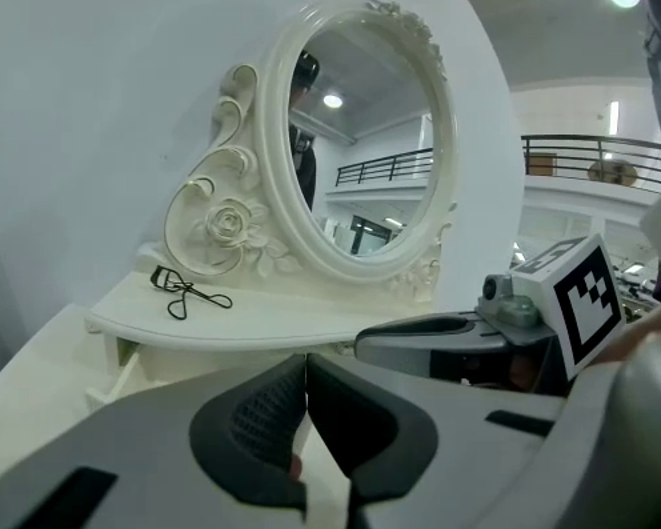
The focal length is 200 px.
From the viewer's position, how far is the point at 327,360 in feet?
0.328

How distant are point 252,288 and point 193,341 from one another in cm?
16.2

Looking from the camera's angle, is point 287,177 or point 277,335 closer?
point 277,335

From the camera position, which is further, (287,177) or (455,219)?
(455,219)

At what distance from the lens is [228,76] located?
0.199 m

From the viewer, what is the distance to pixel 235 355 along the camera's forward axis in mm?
192

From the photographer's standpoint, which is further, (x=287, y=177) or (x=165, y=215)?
(x=287, y=177)

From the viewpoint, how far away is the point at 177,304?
0.179 meters

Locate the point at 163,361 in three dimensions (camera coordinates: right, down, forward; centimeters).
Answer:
(-17.1, 10.5, 15.8)

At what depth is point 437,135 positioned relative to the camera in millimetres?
500

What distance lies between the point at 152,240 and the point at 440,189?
2.173 ft

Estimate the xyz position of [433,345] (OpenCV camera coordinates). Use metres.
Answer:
(0.066, 0.052, 0.120)

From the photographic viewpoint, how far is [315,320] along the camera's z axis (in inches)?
11.24

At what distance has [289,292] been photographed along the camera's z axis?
13.70 inches

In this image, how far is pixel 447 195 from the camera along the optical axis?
52.0cm

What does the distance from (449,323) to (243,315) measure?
0.721ft

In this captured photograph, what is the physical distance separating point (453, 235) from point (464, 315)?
534 millimetres

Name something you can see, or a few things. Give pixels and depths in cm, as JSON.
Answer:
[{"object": "curler", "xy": [183, 289], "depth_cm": 20.0}]
